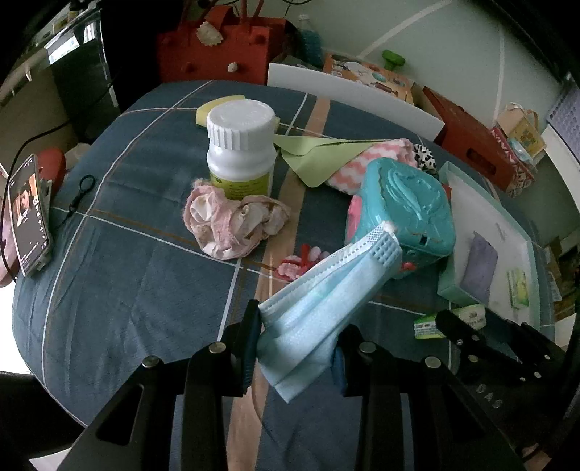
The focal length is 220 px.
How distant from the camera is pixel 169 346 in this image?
0.479 feet

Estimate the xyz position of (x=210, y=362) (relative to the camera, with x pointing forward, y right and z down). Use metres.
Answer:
(0.067, -0.028, 0.040)

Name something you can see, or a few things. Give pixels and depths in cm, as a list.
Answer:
- blue face mask (326,290): 9.2 cm

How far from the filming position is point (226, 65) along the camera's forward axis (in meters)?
0.344

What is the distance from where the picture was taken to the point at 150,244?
179 millimetres

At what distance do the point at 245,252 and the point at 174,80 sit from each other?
0.503 m

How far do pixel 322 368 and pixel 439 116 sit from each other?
0.567 metres

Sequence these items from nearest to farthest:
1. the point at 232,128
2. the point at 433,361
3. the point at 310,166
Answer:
1. the point at 433,361
2. the point at 232,128
3. the point at 310,166

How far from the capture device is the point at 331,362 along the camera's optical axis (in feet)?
0.284

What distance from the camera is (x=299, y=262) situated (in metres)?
0.175

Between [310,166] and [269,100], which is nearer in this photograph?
[310,166]

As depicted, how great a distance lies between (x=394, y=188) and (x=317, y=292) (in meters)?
0.099

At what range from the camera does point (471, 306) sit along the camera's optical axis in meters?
0.136

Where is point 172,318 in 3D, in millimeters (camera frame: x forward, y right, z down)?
(156, -94, 57)

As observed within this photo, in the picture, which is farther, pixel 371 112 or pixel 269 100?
pixel 371 112

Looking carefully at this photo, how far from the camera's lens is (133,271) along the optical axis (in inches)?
6.51

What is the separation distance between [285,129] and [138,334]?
0.957ft

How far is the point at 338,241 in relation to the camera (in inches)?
8.25
